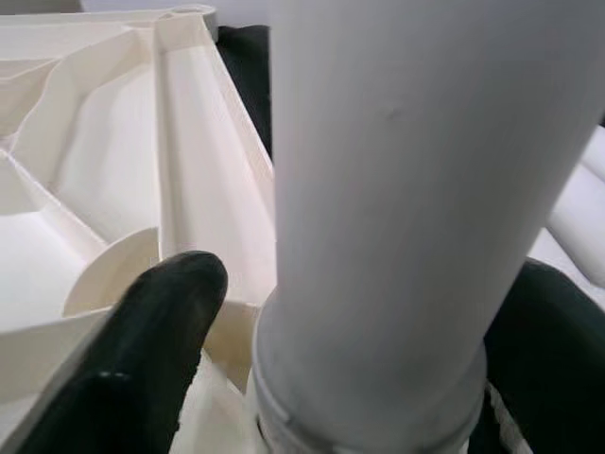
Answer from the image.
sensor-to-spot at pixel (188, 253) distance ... 3.7 inches.
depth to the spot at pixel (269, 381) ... 2.5 inches.
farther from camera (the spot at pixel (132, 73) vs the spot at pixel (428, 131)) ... The spot at pixel (132, 73).
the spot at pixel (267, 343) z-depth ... 2.5 inches.
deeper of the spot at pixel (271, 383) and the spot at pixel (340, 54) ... The spot at pixel (271, 383).
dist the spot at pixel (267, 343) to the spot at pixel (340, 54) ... 1.9 inches.
